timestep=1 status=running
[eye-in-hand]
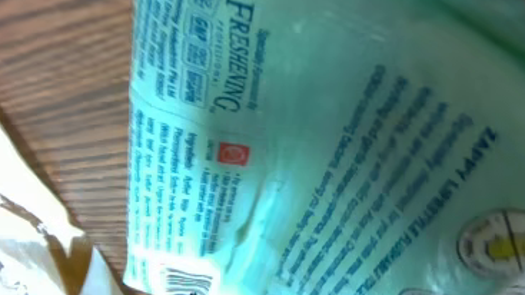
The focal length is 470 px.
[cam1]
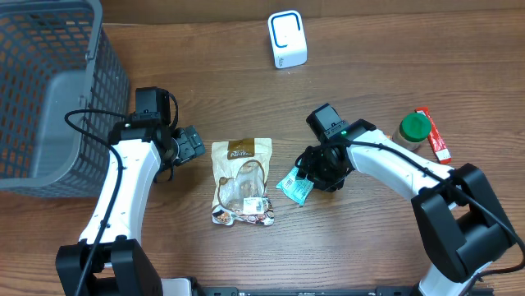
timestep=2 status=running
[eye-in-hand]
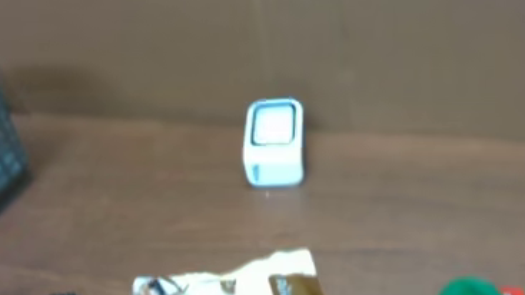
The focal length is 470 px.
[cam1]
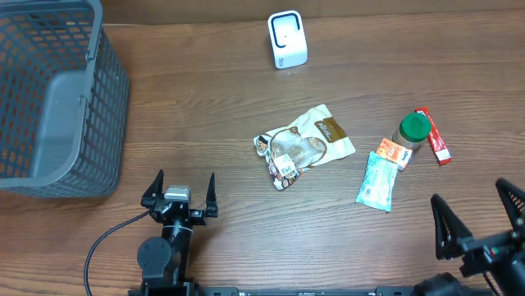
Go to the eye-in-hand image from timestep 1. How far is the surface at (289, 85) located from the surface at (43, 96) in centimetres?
7.9

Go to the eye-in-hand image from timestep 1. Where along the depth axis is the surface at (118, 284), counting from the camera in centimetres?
17.1

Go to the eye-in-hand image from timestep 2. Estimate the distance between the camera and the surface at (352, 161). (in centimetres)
75.2

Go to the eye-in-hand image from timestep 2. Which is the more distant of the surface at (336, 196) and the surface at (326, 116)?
surface at (326, 116)

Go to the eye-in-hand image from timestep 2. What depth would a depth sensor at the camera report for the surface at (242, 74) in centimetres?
83.6

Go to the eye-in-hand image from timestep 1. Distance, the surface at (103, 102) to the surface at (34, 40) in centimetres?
2.1

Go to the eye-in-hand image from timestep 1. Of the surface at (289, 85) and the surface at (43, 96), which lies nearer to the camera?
surface at (289, 85)

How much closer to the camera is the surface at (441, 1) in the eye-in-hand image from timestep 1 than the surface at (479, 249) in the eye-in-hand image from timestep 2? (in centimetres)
49.4

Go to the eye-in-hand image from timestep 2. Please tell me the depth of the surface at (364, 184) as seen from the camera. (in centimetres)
70.2

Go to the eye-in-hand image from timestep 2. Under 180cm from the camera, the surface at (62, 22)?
Yes.

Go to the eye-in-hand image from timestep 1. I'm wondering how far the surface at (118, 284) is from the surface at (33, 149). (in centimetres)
5.7

